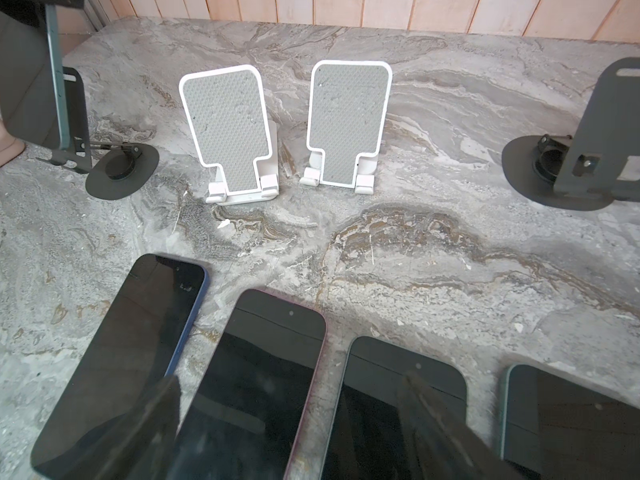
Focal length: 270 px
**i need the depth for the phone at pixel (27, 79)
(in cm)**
In this image, the depth of the phone at pixel (27, 79) is roughly 19.5 cm.

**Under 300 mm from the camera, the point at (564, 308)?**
yes

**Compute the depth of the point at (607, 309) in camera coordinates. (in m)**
In camera coordinates, the point at (607, 309) has a depth of 0.207 m.

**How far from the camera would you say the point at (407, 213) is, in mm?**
From the lens, the point at (407, 213) is about 247 mm away.

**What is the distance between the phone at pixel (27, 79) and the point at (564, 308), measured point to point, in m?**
Measured in 3D, the distance from the phone at pixel (27, 79) to the point at (564, 308) is 0.446 m.

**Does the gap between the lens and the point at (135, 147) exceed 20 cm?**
yes

